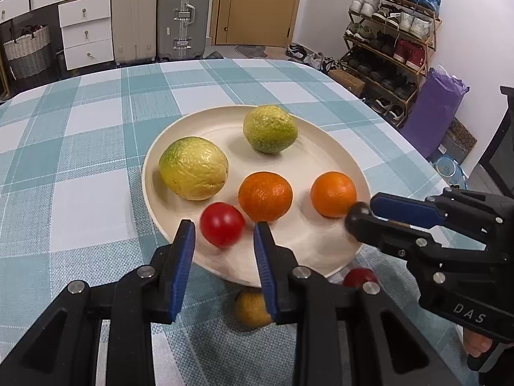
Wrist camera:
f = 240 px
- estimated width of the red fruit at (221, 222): 2.8 cm.
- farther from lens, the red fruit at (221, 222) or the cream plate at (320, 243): The cream plate.
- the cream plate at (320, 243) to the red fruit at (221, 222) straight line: 8.7 cm.
